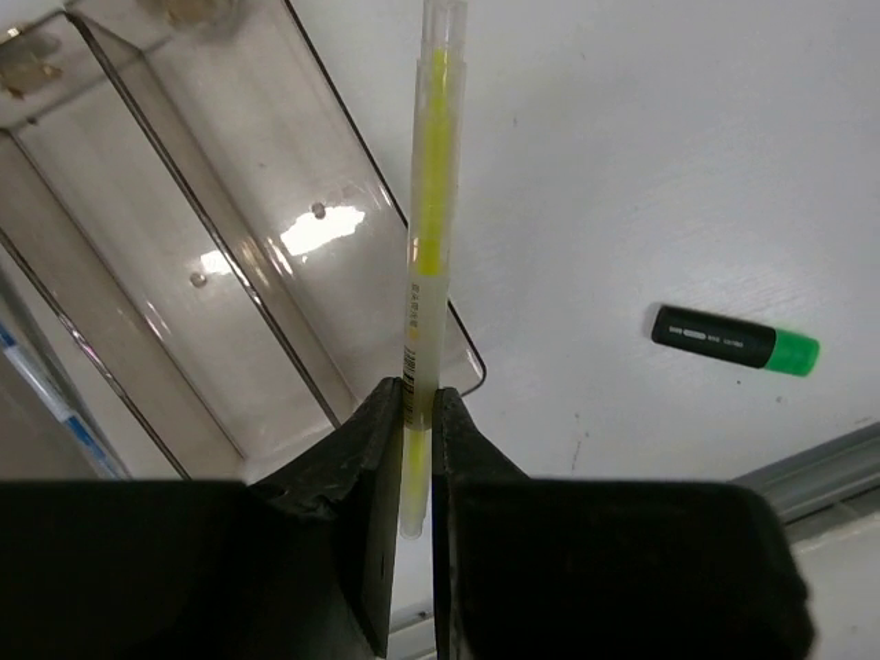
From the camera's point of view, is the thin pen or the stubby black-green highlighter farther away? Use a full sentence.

Depth comparison of the stubby black-green highlighter and the thin pen: the farther is the stubby black-green highlighter.

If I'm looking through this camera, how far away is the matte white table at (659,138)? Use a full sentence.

The camera is separated from the matte white table by 30.8 cm.

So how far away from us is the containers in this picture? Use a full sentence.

The containers are at a depth of 30.7 cm.

